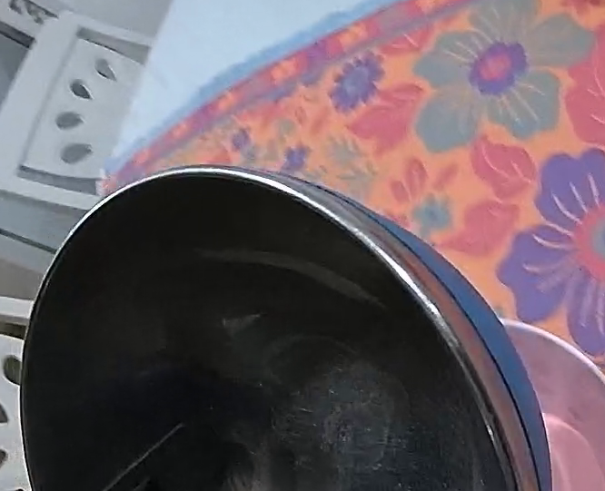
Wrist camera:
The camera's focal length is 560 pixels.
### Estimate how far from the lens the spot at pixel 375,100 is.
Roughly 39.2 cm.

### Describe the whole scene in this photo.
A large, shiny, dark round container with a blue outer side fills much of the foreground, with part of a pink dish showing behind it at the right. Beneath them is a bright orange cloth printed with purple, teal and red flowers. White chairs with teardrop-shaped holes in them stand at the left.

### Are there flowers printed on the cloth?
Yes, the cloth has flowers printed on it.

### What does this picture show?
It shows a close view of a dark, shiny round container at a table with a colorful floral cloth, with white chairs off to the side.

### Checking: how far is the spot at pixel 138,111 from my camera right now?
I'd estimate 74.5 cm.

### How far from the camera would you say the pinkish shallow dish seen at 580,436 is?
I'd estimate 20.5 cm.

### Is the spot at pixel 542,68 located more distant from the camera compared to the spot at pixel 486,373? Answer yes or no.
yes

